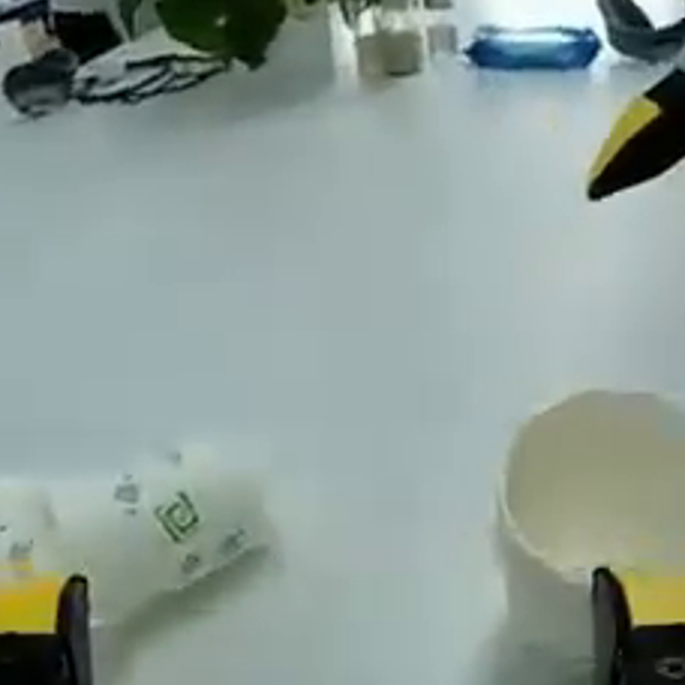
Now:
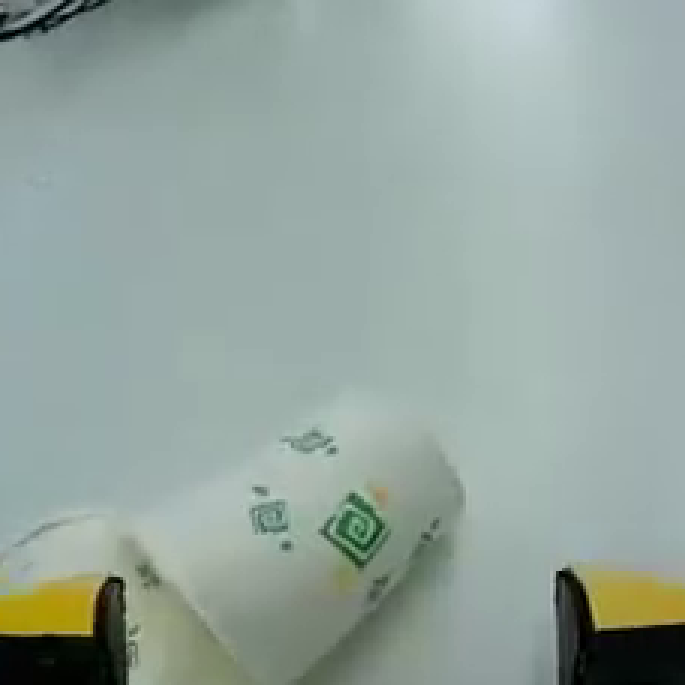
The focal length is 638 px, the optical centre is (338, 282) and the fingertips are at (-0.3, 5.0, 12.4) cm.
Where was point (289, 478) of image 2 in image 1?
[147, 474]
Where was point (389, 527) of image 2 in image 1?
[201, 521]
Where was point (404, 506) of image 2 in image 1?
[215, 510]
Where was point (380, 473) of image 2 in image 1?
[205, 486]
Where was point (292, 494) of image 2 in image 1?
[146, 485]
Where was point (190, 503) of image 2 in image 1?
[86, 478]
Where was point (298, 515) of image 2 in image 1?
[147, 498]
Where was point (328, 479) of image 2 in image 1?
[171, 481]
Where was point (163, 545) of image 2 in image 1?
[60, 499]
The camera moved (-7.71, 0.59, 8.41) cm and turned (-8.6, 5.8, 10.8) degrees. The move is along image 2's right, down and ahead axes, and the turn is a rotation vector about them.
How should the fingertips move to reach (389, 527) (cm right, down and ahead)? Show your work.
Same point in image 1: (201, 521)
Lens distortion: significant, but it mostly cancels in the depth
Without the rotation = (201, 521) rotated by (8.6, -5.8, -10.8) degrees = (178, 448)
Shift in x = 178 - 389 = -211 px
Pixels from centre = 178 - 338 = -160 px
Depth = (focal length * move right - pixels from centre * move ahead) / shift = (638 * (-7.71) - (-160) * 8.41) / (-211) = (-4918.98 - (-1345.6)) / (-211) = -3573.38 / (-211) = 16.9 cm
Right of the camera: about 1.4 cm
Down from the camera: about 6.9 cm
From the fingertips = (right, down, depth) - fingertips = (1.4, 6.9, 16.9) - (-0.3, 5.0, 12.4) = (1.7, 1.9, 4.5) cm
Between the fingers? no
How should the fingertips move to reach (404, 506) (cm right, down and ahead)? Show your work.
Same point in image 1: (215, 510)
Lens distortion: significant, but it mostly cancels in the depth
Without the rotation = (215, 510) rotated by (8.6, -5.8, -10.8) degrees = (189, 435)
Shift in x = 189 - 404 = -215 px
Pixels from centre = 189 - 338 = -149 px
Depth = (focal length * move right - pixels from centre * move ahead) / shift = (638 * (-7.71) - (-149) * 8.41) / (-215) = (-4918.98 - (-1253.09)) / (-215) = -3665.89 / (-215) = 17.1 cm
Right of the camera: about 1.9 cm
Down from the camera: about 6.3 cm
From the fingertips = (right, down, depth) - fingertips = (1.9, 6.3, 17.1) - (-0.3, 5.0, 12.4) = (2.2, 1.3, 4.7) cm
Between the fingers? no
